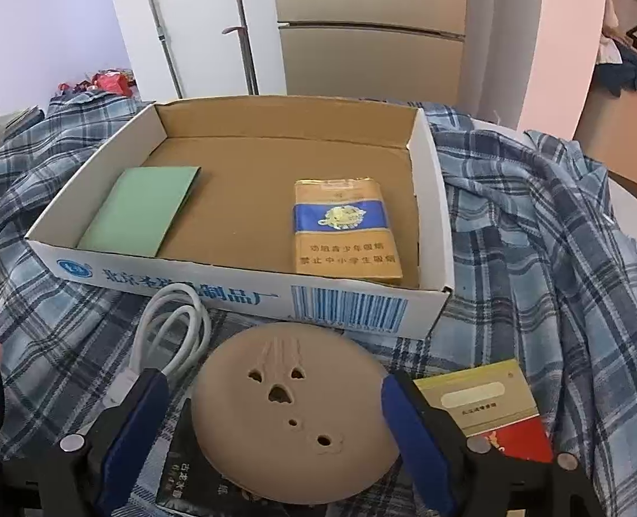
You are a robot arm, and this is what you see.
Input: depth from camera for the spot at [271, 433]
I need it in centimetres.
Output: Roughly 10.2cm from the viewpoint.
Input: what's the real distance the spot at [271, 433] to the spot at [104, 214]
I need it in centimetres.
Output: About 20.4cm apart.
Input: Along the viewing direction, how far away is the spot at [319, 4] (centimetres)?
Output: About 76.0cm.
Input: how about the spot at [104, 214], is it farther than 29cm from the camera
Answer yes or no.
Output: no
